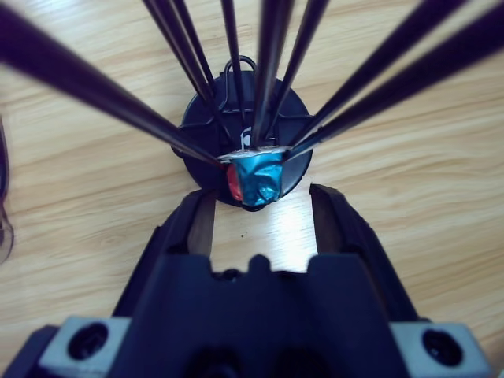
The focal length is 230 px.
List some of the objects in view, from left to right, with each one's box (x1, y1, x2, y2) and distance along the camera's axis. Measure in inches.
dark transparent glasses: [0, 118, 14, 264]; 7.7 in
blue foil wrapped candy: [219, 146, 287, 207]; 4.1 in

